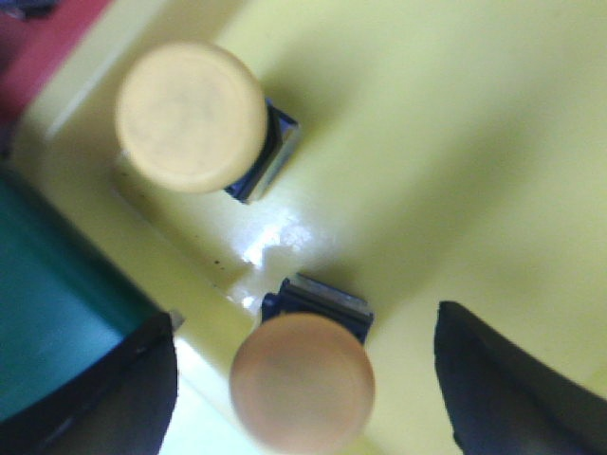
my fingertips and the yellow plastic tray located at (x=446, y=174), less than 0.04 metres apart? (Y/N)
N

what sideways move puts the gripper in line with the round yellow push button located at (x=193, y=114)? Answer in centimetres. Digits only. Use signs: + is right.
-3.1

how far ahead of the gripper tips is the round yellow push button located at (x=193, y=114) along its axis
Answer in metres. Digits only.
0.024

